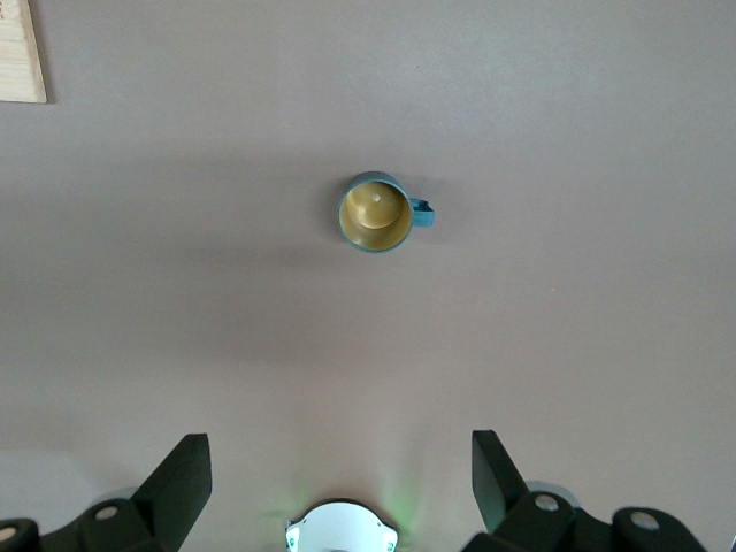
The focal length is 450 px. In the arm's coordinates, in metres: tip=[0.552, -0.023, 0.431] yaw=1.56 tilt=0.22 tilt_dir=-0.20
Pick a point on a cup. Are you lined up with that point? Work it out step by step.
Cup: at (376, 212)
Going straight down, the gripper lands at: (372, 214)
Offset right in the image ≈ 0.005 m
Offset up in the image ≈ 0.003 m
Image right, in the arm's axes = (cos(yaw), sin(yaw)) = (cos(1.56), sin(1.56)) = (0.011, 1.000)
Image up, in the arm's axes = (-sin(yaw), cos(yaw)) = (-1.000, 0.011)
Move = offset right × image right + offset up × image up = 0.005 × (0.011, 1.000) + 0.003 × (-1.000, 0.011) = (-0.003, 0.005) m
Goal = tip + move = (0.552, -0.023) + (-0.003, 0.005) = (0.549, -0.018) m
Length of the move = √((-0.003)² + 0.005²) = 0.006 m
Lined up (within 0.02 m)? 0.006 < 0.02, so yes
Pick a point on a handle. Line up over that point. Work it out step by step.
Handle: at (422, 212)
Going straight down, the gripper lands at: (372, 214)
Offset right in the image ≈ 0.059 m
Offset up in the image ≈ 0.013 m
Image right, in the arm's axes = (cos(yaw), sin(yaw)) = (cos(1.56), sin(1.56)) = (0.011, 1.000)
Image up, in the arm's axes = (-sin(yaw), cos(yaw)) = (-1.000, 0.011)
Move = offset right × image right + offset up × image up = 0.059 × (0.011, 1.000) + 0.013 × (-1.000, 0.011) = (-0.012, 0.059) m
Goal = tip + move = (0.552, -0.023) + (-0.012, 0.059) = (0.540, 0.036) m
Length of the move = √((-0.012)² + 0.059²) = 0.060 m
Lined up before moving (within 0.02 m)? 0.060 ≥ 0.02, so no
